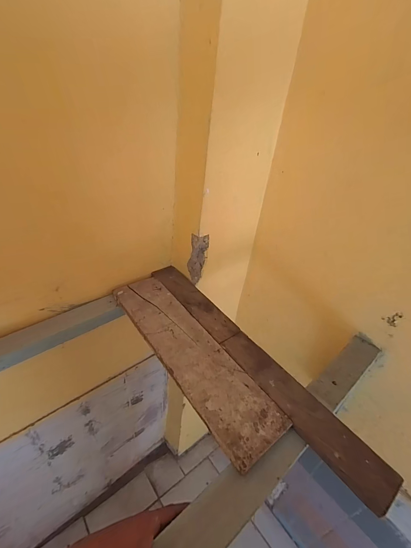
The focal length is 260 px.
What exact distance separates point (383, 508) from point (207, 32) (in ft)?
2.652

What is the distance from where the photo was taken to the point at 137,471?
1.246m

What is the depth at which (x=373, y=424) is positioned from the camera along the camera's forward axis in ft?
2.275

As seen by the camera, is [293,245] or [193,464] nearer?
[293,245]

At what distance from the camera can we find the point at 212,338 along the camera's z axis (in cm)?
57.3

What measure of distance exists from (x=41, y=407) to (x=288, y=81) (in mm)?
1180

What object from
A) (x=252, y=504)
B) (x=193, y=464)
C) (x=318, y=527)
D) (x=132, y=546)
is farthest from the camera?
(x=193, y=464)

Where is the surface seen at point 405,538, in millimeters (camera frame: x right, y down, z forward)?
(559, 739, 730)

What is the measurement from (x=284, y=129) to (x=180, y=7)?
0.332 m

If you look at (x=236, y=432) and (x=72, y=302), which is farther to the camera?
(x=72, y=302)

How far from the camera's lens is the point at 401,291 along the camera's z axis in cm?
56.5

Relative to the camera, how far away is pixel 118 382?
869 mm

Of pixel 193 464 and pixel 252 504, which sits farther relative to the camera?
pixel 193 464

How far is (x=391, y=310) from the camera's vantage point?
1.921 ft

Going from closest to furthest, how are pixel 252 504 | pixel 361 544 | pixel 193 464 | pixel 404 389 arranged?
1. pixel 252 504
2. pixel 404 389
3. pixel 361 544
4. pixel 193 464

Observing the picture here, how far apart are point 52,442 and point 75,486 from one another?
1.173 feet

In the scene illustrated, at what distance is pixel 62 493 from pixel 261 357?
1006 millimetres

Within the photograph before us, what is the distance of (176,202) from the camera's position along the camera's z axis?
2.235 feet

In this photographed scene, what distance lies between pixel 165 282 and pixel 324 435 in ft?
1.581

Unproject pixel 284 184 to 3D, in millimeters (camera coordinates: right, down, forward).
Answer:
(213, -242, 706)

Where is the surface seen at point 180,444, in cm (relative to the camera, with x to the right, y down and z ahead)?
(-11.9, 81.0, 123.4)

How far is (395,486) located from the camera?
0.389 metres

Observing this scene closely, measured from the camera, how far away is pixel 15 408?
797 millimetres
